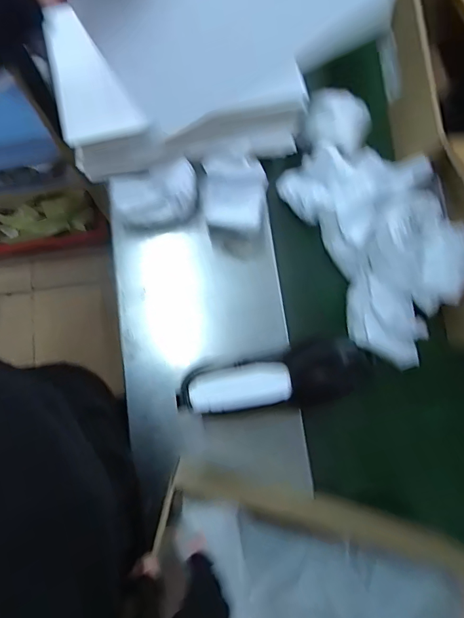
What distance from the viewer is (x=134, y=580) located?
1.314ft

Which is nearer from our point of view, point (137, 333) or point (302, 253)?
point (137, 333)

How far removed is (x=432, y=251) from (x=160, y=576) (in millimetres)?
452

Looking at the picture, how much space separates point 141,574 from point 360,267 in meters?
0.433

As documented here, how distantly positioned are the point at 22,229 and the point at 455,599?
1166 mm

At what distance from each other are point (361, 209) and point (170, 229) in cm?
26.6

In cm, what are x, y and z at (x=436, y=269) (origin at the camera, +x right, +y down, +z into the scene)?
(24.5, -5.0, 52.6)

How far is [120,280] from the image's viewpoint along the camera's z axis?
0.600 metres

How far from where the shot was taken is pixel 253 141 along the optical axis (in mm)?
573

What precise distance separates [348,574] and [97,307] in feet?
3.508

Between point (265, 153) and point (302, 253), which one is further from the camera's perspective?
point (302, 253)

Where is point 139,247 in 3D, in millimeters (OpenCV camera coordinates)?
(-137, -93, 610)

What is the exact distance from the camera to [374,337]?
1.792 ft

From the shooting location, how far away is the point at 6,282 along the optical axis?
129.7cm

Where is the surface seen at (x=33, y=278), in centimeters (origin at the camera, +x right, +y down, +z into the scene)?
(-63.2, -10.2, 130.7)

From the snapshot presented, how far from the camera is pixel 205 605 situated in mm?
394

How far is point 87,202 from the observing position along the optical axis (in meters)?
1.127

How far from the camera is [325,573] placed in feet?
1.574

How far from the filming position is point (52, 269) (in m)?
1.307

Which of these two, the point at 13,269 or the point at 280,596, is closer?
the point at 280,596

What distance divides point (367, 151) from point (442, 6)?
0.692ft

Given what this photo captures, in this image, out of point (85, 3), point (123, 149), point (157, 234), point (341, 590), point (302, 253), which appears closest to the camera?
point (85, 3)

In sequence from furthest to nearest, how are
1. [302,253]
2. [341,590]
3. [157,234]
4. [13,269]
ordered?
[13,269] → [302,253] → [157,234] → [341,590]
